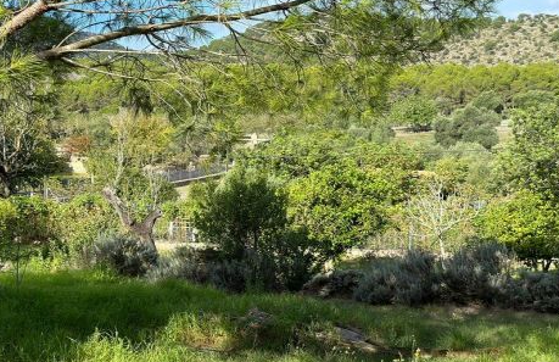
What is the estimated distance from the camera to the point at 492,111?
50781 millimetres

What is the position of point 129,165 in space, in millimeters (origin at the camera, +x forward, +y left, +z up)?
(22103, 4755, 498)

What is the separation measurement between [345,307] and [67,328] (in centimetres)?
436

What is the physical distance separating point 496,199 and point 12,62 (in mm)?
20013

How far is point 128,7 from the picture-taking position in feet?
9.88

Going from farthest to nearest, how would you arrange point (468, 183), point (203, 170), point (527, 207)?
point (203, 170) → point (468, 183) → point (527, 207)

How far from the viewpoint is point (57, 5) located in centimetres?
245

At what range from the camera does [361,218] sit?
13.9 metres

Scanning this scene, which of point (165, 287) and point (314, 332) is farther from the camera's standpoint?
point (165, 287)

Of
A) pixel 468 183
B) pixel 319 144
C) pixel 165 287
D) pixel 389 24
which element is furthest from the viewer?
pixel 468 183

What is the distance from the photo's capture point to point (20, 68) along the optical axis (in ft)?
7.90

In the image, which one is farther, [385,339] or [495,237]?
[495,237]

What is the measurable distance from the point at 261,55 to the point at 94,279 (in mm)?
6848

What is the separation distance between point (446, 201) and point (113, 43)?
1849 cm

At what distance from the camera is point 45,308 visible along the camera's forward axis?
22.8 feet

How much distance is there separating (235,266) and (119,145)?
359 inches

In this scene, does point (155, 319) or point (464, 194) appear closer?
point (155, 319)

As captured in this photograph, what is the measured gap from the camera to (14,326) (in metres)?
5.97

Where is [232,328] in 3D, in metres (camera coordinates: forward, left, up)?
(7.11, 0.49, -1.47)

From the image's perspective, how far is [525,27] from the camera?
7627 cm

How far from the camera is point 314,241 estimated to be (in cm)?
1258

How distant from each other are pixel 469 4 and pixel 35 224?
44.2 feet

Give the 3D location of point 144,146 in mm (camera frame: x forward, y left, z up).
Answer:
(22602, 4383, 1096)
